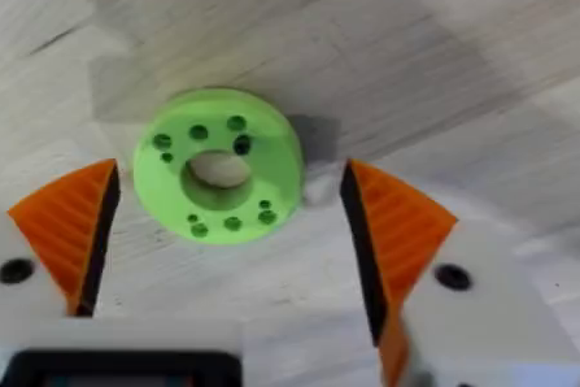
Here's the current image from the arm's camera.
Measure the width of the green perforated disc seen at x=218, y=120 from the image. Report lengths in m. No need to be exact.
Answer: approximately 0.09 m
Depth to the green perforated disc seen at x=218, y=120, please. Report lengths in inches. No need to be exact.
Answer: approximately 9 in
